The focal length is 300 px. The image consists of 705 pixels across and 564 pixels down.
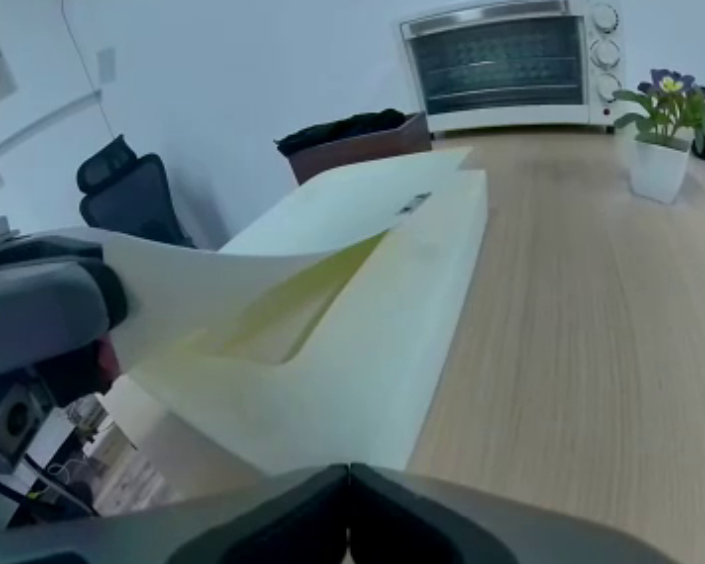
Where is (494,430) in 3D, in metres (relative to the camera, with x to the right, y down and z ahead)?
(0.079, 0.080, 0.142)

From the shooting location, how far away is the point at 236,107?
110.5 centimetres

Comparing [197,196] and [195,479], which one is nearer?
[195,479]

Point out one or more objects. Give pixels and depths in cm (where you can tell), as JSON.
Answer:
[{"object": "toaster oven", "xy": [509, 62], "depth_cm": 47.5}, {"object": "cover", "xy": [331, 315]}]

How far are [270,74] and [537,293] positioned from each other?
1.142 meters

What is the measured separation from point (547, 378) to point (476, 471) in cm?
7.3

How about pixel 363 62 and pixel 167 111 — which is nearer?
pixel 363 62

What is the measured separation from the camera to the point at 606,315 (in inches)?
6.87

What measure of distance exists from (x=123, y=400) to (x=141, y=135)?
180.9 cm

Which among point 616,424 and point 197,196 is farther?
point 197,196

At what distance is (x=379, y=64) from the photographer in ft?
2.627

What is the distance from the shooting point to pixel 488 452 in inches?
5.26

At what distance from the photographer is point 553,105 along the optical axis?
18.68 inches

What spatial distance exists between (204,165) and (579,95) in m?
1.526

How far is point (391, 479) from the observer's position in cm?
8.4

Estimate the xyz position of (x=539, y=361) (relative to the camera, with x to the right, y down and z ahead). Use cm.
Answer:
(11.9, 4.7, 16.7)

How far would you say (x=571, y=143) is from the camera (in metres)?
0.449

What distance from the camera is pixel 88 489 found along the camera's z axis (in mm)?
990
